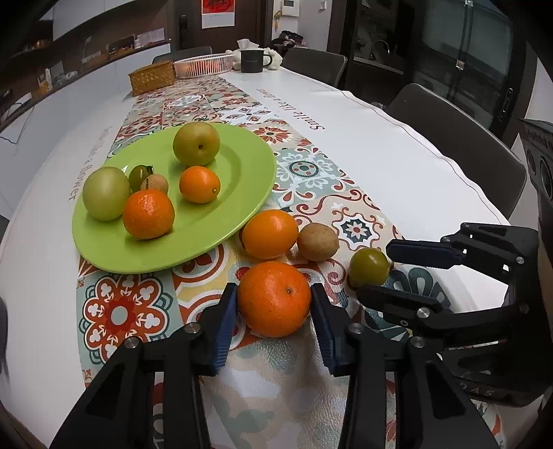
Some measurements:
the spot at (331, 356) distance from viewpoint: 2.7 in
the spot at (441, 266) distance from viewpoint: 4.5 in
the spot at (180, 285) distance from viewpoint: 5.3 in
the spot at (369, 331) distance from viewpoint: 2.9 in
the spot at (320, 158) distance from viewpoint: 9.3 in
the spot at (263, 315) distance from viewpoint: 3.8 in
